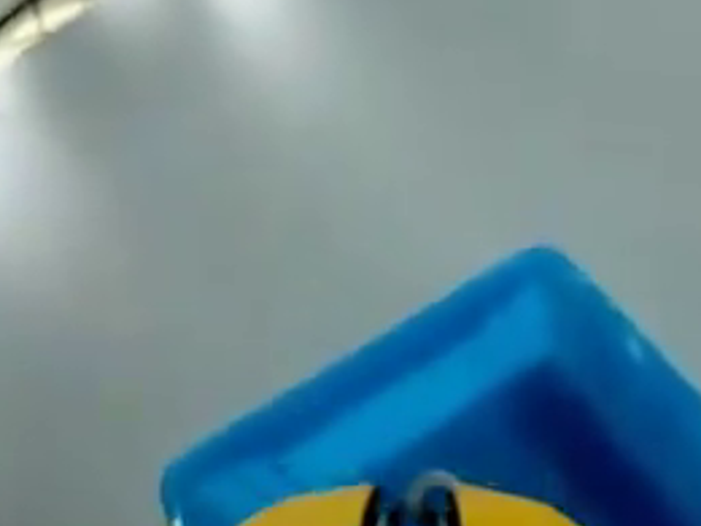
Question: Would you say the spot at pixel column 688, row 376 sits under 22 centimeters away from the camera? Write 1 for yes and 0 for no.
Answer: 1

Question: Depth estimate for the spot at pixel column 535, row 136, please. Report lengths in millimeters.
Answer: It's roughly 245 millimeters from the lens.

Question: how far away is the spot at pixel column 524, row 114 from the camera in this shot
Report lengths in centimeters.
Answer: Looks like 25.5 centimeters.

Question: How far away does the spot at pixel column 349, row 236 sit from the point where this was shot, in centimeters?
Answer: I'd estimate 24.1 centimeters.

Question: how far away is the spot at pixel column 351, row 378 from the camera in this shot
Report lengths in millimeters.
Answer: Maybe 144 millimeters.

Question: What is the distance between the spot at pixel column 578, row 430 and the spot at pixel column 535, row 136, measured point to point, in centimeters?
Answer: ~13.9 centimeters

